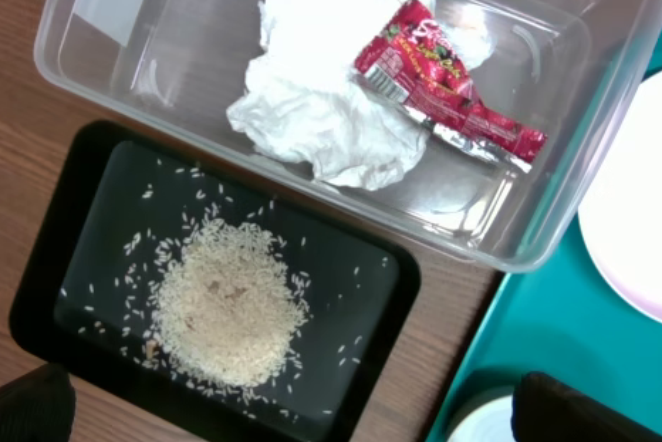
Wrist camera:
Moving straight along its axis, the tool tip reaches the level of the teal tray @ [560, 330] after 7.8 in.
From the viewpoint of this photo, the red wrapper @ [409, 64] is 12.3 in away.
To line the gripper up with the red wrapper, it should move 3.1 in right and 1.3 in up.
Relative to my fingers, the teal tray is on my right.
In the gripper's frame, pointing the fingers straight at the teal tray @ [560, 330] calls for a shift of 7.7 in right and 5.7 in down.
